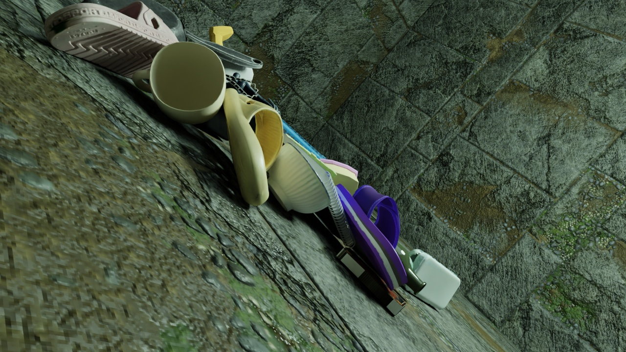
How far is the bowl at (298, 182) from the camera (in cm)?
69.2
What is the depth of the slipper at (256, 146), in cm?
62.8
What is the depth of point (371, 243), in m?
0.72
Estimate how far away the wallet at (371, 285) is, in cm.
69.7
